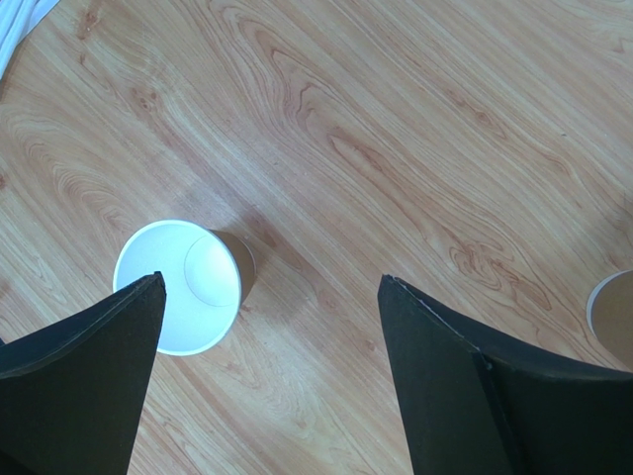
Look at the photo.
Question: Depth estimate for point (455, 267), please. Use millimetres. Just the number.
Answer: 338

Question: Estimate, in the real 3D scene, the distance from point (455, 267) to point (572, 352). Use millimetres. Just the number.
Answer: 103

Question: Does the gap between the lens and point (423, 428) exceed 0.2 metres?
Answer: no

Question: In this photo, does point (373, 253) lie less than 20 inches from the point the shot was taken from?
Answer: yes

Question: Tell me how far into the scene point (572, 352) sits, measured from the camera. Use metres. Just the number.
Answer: 0.33

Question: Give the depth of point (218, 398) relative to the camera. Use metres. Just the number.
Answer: 0.37

